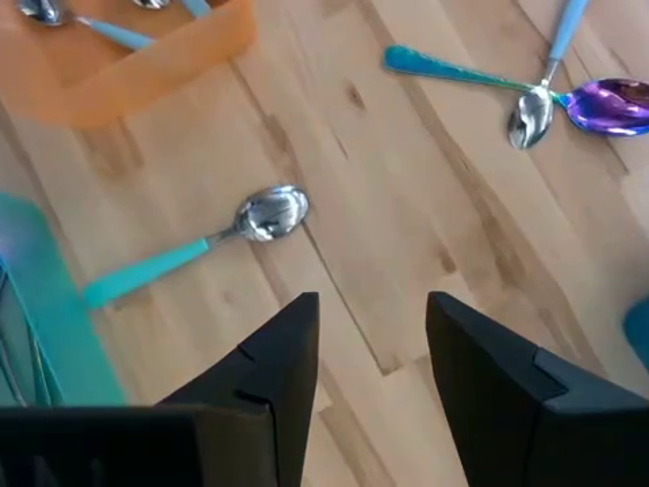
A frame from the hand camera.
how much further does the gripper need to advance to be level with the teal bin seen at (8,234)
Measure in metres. 0.199 metres
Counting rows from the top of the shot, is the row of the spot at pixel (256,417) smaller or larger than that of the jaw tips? larger
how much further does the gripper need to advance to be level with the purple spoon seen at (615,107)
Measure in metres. 0.225 metres
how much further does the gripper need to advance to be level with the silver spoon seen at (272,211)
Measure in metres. 0.231 metres
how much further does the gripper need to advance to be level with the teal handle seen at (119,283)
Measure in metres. 0.214 metres
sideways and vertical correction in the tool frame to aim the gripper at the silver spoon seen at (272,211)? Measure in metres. left: 0.064 metres, then down: 0.043 metres
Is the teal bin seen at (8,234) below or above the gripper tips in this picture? above
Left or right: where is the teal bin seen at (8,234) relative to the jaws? left
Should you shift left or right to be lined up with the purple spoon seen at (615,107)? right
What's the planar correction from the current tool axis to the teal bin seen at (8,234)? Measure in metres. left: 0.250 metres, then down: 0.050 metres
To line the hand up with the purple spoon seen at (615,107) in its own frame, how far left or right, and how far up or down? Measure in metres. right: 0.181 metres, then up: 0.036 metres
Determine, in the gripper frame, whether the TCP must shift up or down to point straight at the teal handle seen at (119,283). down
